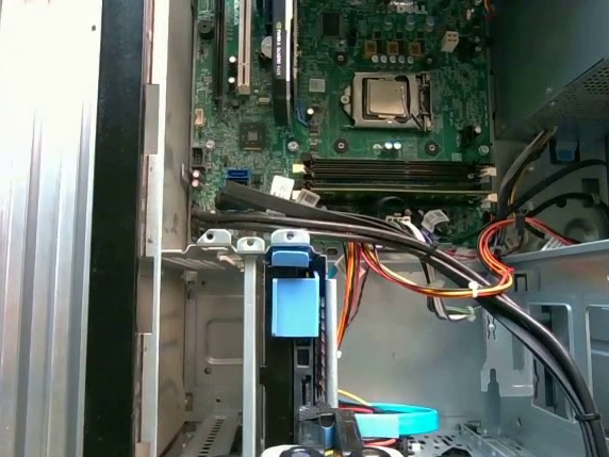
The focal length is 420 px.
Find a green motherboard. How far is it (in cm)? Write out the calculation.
Pixel: (377, 115)
Edge pixels: (193, 108), (488, 115)
Size in pixels = sqrt((488 - 193)^2 + (115 - 108)^2) = 295 px
True size ≈ 24.3 cm
Distance = focal length * true size / size in pixels = 420 * 24.3 / 295 = 34.6 cm
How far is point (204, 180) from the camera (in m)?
0.332
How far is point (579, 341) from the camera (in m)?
0.239
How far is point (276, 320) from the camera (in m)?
0.187
